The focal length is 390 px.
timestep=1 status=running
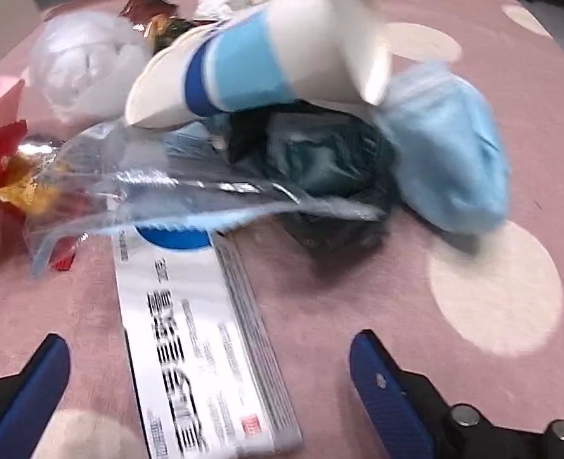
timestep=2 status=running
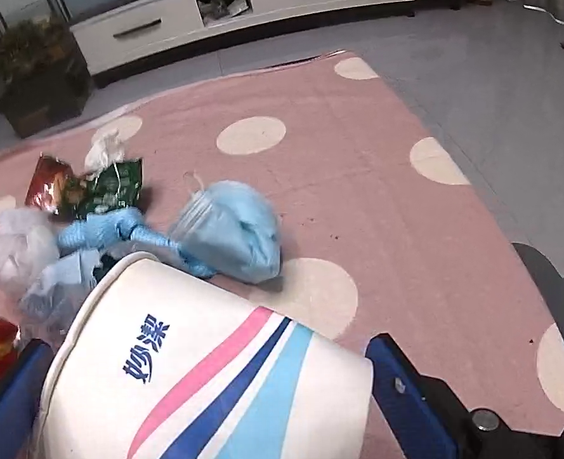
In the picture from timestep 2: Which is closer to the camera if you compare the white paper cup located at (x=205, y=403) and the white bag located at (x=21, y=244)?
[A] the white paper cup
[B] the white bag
A
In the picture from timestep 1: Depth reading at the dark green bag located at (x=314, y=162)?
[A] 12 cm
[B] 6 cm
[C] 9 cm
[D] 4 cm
A
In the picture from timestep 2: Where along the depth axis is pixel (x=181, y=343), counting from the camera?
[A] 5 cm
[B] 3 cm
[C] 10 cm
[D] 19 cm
C
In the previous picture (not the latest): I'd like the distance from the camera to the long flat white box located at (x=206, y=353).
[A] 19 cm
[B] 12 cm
B
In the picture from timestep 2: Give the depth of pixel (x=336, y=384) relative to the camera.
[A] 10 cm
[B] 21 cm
A
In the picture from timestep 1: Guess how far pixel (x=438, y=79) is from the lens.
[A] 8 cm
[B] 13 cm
B
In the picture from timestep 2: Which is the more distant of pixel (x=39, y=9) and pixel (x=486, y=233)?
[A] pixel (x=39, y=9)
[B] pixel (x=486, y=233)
A
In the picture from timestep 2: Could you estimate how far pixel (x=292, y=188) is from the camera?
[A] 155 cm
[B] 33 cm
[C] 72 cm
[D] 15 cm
B
